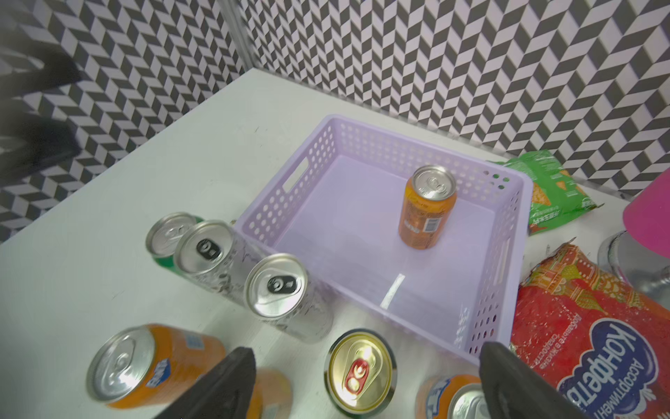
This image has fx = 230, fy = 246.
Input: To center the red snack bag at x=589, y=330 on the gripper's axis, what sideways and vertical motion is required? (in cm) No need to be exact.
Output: Move the gripper 27 cm to the right and 14 cm down.
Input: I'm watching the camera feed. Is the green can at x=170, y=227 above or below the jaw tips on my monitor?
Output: In the photo, the green can at x=170, y=227 is above the jaw tips.
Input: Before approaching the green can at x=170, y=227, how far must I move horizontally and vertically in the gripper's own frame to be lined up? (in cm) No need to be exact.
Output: To line the gripper up with the green can at x=170, y=227 in its own frame, it should move 21 cm to the left and 4 cm down.
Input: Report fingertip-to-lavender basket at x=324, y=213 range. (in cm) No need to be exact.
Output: About 32 cm straight-line.
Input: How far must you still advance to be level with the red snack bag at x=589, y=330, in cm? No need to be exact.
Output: I'd say 13 cm.
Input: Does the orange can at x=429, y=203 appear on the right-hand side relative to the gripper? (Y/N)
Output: Y.
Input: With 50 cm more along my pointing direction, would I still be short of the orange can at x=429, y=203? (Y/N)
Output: N.
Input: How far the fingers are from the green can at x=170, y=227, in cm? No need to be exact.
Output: 27 cm from the fingertips.
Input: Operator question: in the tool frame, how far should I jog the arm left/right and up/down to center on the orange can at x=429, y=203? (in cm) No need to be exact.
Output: Aligning the claw with the orange can at x=429, y=203 in the gripper's frame takes 9 cm to the right and 2 cm down.
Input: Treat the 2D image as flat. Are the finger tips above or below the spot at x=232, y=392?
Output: The finger tips appear above the spot at x=232, y=392 in the 2D image.
